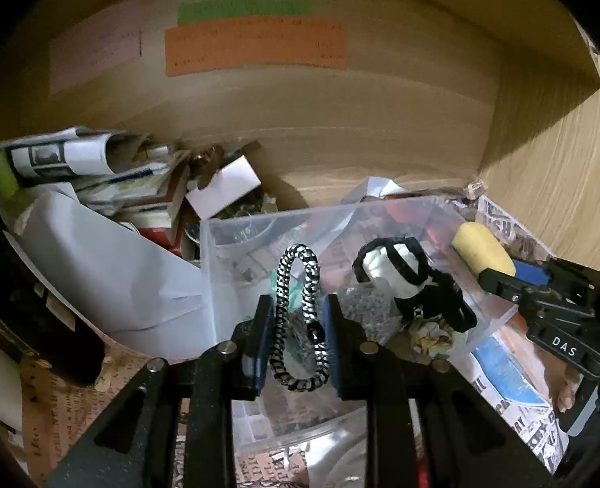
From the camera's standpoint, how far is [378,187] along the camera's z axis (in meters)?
0.350

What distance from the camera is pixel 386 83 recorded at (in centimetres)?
24.9

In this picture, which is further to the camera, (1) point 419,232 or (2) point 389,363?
(1) point 419,232

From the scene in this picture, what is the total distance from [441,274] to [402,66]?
0.271m

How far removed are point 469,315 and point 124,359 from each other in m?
0.279

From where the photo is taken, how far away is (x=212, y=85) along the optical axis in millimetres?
212

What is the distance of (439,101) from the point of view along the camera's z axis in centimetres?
27.3

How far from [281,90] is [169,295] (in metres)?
0.253

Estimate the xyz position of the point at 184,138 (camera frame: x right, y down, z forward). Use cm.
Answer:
(-13.9, -12.6, 24.4)

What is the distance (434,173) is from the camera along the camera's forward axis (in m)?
0.365

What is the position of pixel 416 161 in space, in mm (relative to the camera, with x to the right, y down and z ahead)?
(191, -134, 342)

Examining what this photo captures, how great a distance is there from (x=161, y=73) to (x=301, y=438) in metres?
0.330

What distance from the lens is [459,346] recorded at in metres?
0.152

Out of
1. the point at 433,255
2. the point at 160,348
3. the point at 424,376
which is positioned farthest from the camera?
the point at 433,255

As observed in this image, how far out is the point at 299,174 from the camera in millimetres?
317

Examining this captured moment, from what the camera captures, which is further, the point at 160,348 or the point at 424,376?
the point at 160,348

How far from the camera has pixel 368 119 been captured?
282 millimetres

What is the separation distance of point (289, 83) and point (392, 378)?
287 millimetres

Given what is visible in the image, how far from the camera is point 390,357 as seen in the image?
0.232 ft

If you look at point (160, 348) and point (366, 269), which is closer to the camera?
point (160, 348)

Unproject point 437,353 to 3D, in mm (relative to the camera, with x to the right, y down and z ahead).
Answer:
(111, 88, 155)

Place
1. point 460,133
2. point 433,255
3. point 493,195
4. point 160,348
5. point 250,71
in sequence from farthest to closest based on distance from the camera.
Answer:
point 493,195, point 460,133, point 433,255, point 250,71, point 160,348

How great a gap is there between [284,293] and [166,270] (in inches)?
5.64
